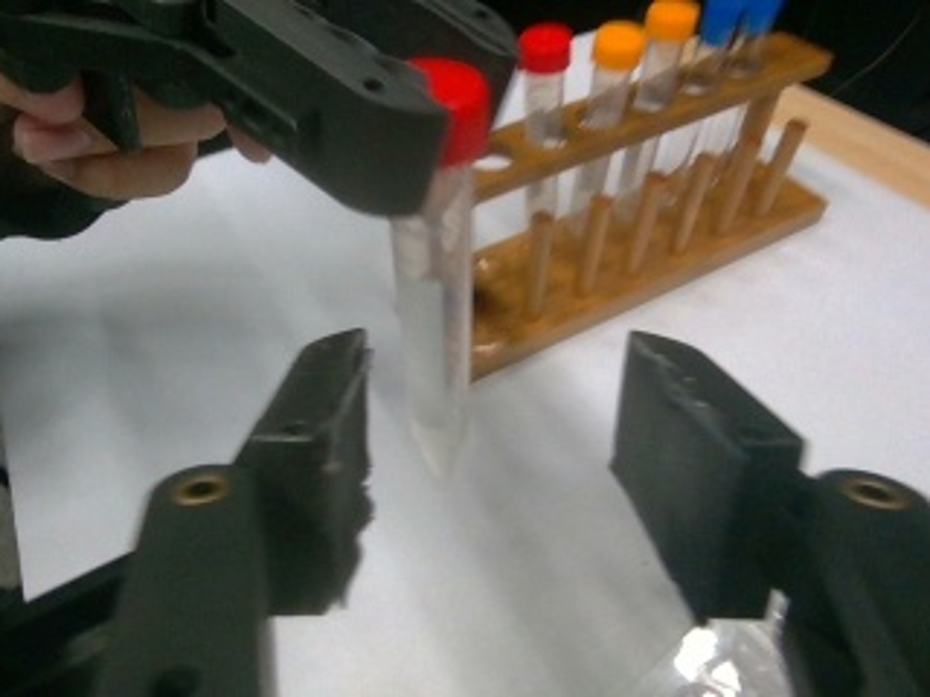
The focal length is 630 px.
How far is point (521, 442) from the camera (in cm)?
27.8
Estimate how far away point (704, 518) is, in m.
0.078
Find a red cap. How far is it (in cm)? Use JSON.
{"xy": [457, 79], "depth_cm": 10.9}
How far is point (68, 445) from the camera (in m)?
0.290
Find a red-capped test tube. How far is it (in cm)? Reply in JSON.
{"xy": [431, 236], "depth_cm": 11.7}
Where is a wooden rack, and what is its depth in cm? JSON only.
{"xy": [687, 236], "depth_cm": 32.2}
